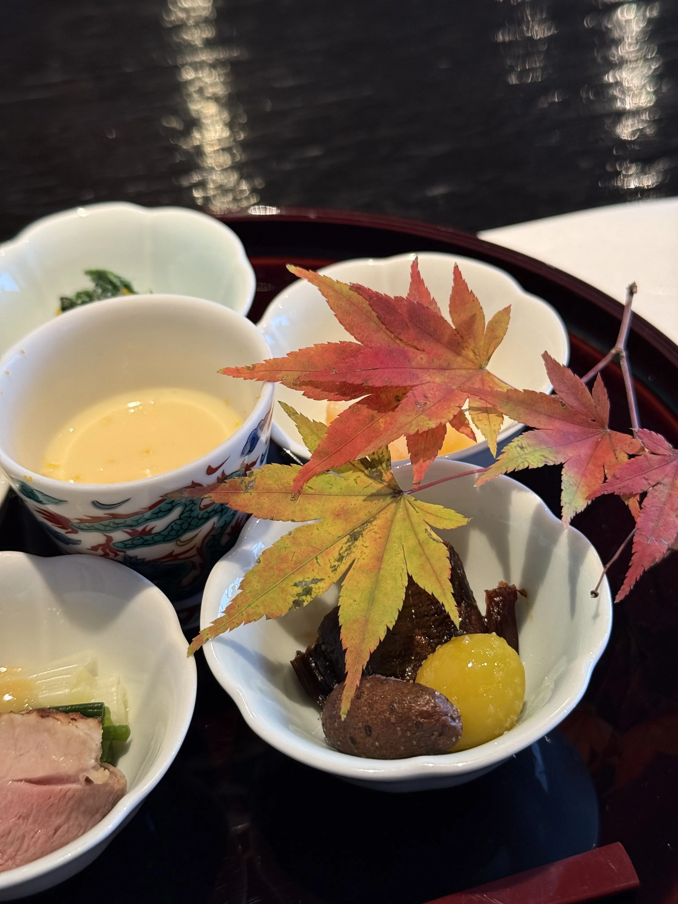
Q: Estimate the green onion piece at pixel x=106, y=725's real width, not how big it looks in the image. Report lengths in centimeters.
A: I'd put it at 1.1 centimeters.
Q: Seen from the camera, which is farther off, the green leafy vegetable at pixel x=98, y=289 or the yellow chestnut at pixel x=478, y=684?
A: The green leafy vegetable is more distant.
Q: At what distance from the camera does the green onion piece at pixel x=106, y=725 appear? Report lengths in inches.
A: The depth is 8.1 inches.
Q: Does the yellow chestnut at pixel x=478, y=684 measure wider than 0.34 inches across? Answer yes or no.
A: yes
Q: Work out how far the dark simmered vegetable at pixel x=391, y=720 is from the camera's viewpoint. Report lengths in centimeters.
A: It's roughly 18.2 centimeters from the lens.
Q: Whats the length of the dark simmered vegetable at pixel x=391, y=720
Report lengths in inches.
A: 1.0 inches.
